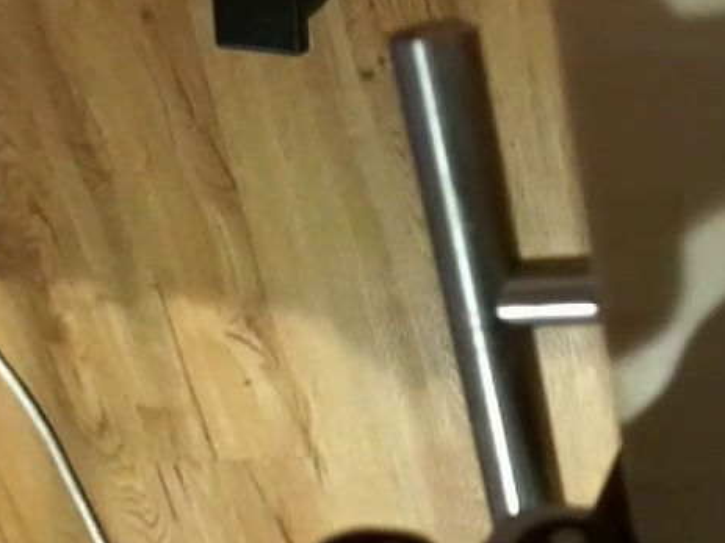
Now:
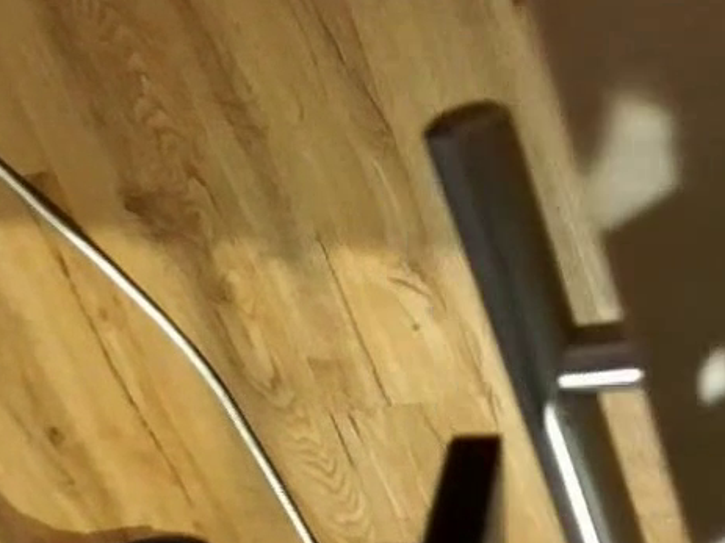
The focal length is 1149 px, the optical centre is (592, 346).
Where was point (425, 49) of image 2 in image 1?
[273, 111]
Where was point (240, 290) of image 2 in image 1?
[74, 331]
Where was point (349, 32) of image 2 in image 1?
[201, 87]
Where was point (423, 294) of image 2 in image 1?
[257, 351]
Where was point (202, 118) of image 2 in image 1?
[50, 157]
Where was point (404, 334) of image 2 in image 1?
[236, 388]
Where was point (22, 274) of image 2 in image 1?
out of view
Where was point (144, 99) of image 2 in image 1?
out of view
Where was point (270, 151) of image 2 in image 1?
[115, 195]
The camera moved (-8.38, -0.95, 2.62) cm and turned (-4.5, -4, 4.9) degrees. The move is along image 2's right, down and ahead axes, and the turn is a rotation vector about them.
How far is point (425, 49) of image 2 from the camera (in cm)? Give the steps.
Match in image 1: (273, 111)
Lens distortion: small
With the camera's turn undone = (273, 111) rotated by (4.5, 4, -4.9) degrees = (330, 45)
Parallax in x = 330 - 425 = -95 px
Pixels from centre = 330 - 592 = -262 px
Depth = (focal length * move right - pixels from centre * move ahead) / parallax = (1149 * (-8.38) - (-262) * 2.62) / (-95) = (-9628.62 - (-686.44)) / (-95) = -8942.18 / (-95) = 94.1 cm
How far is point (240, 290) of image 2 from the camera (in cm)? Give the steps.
Match in image 1: (74, 331)
Lens distortion: small
With the camera's turn undone = (74, 331) rotated by (4.5, 4, -4.9) degrees = (163, 282)
Parallax in x = 163 - 240 = -77 px
Pixels from centre = 163 - 592 = -429 px
Depth = (focal length * move right - pixels from centre * move ahead) / parallax = (1149 * (-8.38) - (-429) * 2.62) / (-77) = (-9628.62 - (-1123.98)) / (-77) = -8504.64 / (-77) = 110.4 cm
